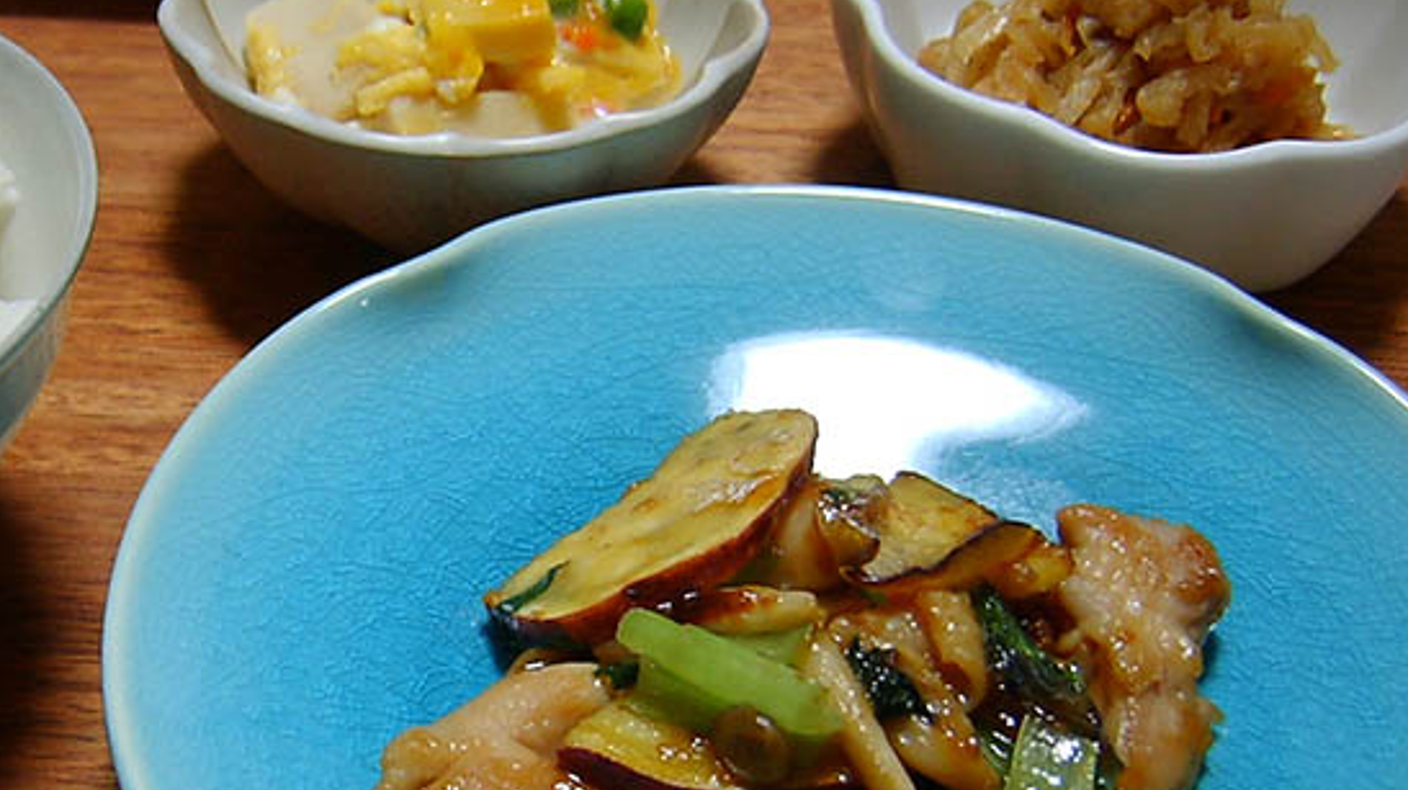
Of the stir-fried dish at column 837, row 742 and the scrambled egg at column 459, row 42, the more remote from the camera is the scrambled egg.
